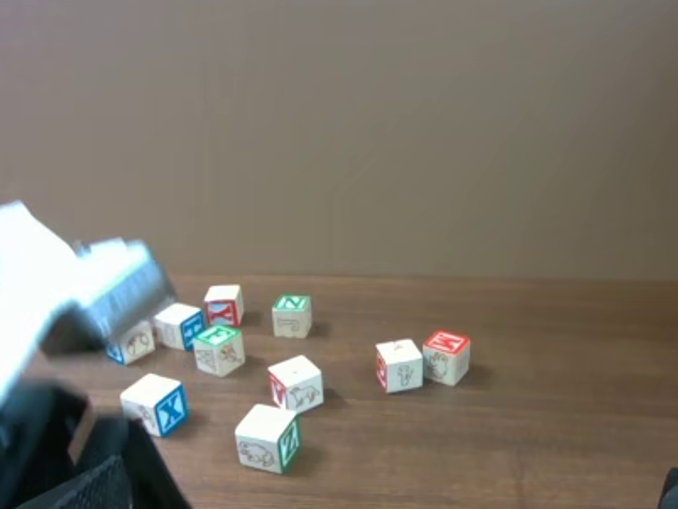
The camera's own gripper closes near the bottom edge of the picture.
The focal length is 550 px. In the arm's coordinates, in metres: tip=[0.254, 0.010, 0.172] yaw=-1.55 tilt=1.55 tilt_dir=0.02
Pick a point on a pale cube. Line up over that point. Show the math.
Pale cube: pixel (401, 362)
Where the gripper would land: below the image
Gap right in the image ≈ 0.005 m
Gap up in the image ≈ 0.287 m
Image right, in the arm's axes = (cos(yaw), sin(yaw)) = (cos(-1.55), sin(-1.55)) = (0.021, -1.000)
Image up, in the arm's axes = (-sin(yaw), cos(yaw)) = (1.000, 0.021)
Move = gap right × image right + gap up × image up = 0.005 × (0.021, -1.000) + 0.287 × (1.000, 0.021) = (0.287, 0.001) m
Target = tip + move = (0.254, 0.010) + (0.287, 0.001) = (0.541, 0.011) m
Distance to move = √(0.287² + 0.001²) = 0.287 m
Already lined up (within 0.02 m)? 0.287 ≥ 0.02, so no
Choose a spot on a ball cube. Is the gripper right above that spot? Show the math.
Ball cube: pixel (445, 350)
Where the gripper would land: below the image
Gap right in the image ≈ 0.039 m
Gap up in the image ≈ 0.301 m
Image right, in the arm's axes = (cos(yaw), sin(yaw)) = (cos(-1.55), sin(-1.55)) = (0.021, -1.000)
Image up, in the arm's axes = (-sin(yaw), cos(yaw)) = (1.000, 0.021)
Move = gap right × image right + gap up × image up = 0.039 × (0.021, -1.000) + 0.301 × (1.000, 0.021) = (0.302, -0.033) m
Target = tip + move = (0.254, 0.010) + (0.302, -0.033) = (0.556, -0.023) m
Distance to move = √(0.302² + (-0.033)²) = 0.304 m
Lined up (within 0.02 m)? 0.304 ≥ 0.02, so no
